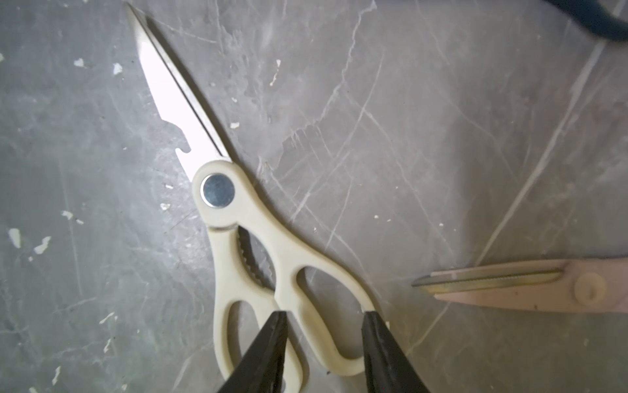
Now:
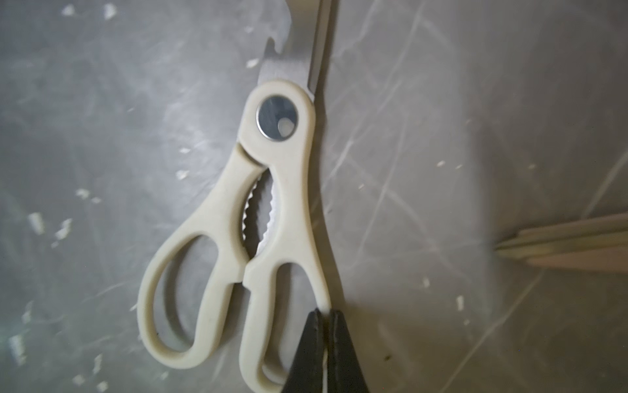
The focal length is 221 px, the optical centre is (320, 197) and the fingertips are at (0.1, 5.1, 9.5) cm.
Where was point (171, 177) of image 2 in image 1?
[154, 208]
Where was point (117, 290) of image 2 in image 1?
[89, 303]
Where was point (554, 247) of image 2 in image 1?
[453, 286]
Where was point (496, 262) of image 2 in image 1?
[415, 295]
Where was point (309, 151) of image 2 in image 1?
[261, 202]
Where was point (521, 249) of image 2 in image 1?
[430, 287]
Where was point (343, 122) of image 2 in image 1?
[304, 178]
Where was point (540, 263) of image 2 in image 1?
[444, 298]
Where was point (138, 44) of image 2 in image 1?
[140, 97]
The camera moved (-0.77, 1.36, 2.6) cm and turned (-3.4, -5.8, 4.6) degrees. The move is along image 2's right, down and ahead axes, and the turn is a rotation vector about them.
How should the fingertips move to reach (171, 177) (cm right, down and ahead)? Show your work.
Match in image 1: (154, 208)
Lens distortion: small
Without the rotation = (154, 208) rotated by (3.4, 5.8, -4.6) degrees = (188, 206)
Disparity in y = 206 - 177 = 29 px
Pixels from centre = 206 - 197 = 9 px
Depth = (focal length * move down - pixels from centre * move ahead) / disparity = (221 * 1.36 - 9 * 2.6) / 29 = (300.56 - 23.4) / 29 = 277.16 / 29 = 9.6 cm
Right of the camera = (x - centre x) * depth / focal length = (171 - 320) * 9.6 / 221 = -6.5 cm
Down from the camera = (y - centre y) * depth / focal length = (177 - 197) * 9.6 / 221 = -0.9 cm
From the fingertips = (right, down, depth) - fingertips = (-6.5, -0.9, 9.6) - (0.1, 5.1, 9.5) = (-6.6, -6.0, 0.1) cm
Is that point where the fingertips would close? no
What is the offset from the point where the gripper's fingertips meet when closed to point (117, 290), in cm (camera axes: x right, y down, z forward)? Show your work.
Match in image 1: (89, 303)
Lens distortion: small
Without the rotation = (89, 303) rotated by (3.4, 5.8, -4.6) degrees = (144, 294)
Disparity in x = 144 - 117 = 27 px
Pixels from centre = 144 - 320 = -176 px
Depth = (focal length * move right - pixels from centre * move ahead) / disparity = (221 * (-0.77) - (-176) * 2.6) / 27 = (-170.17 - (-457.6)) / 27 = 287.43 / 27 = 10.6 cm
Right of the camera ≈ -9.8 cm
Down from the camera ≈ 4.2 cm
From the fingertips = (right, down, depth) - fingertips = (-9.8, 4.2, 10.6) - (0.1, 5.1, 9.5) = (-9.9, -0.9, 1.1) cm
Is that point where the fingertips would close? no
